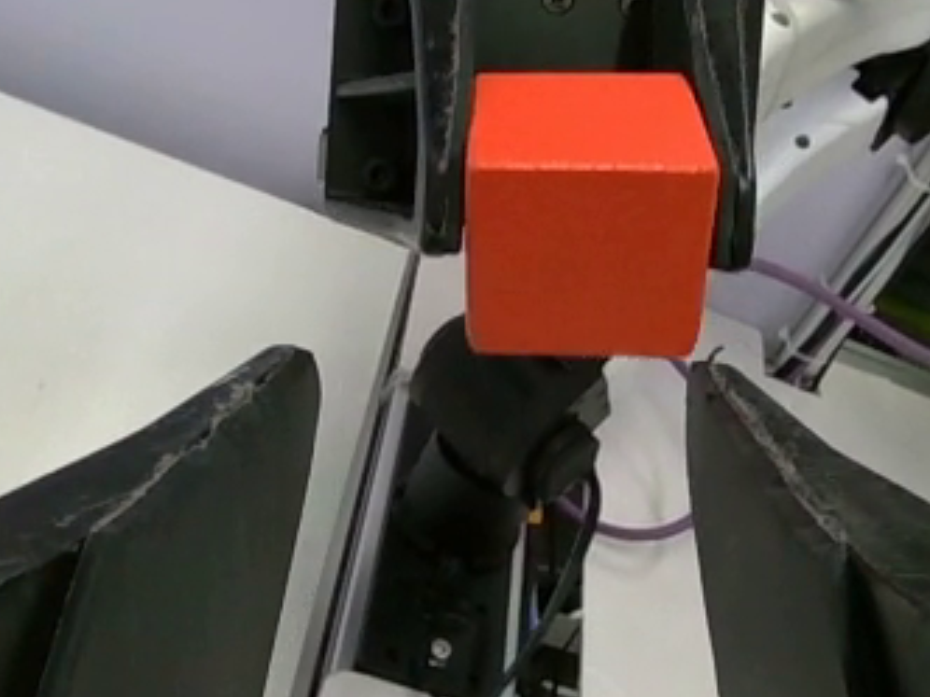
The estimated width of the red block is 30mm.
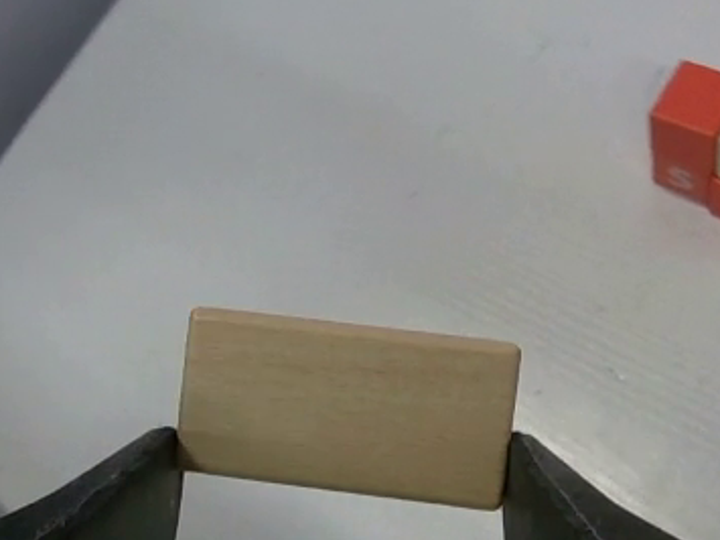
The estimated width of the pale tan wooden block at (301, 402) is 29mm.
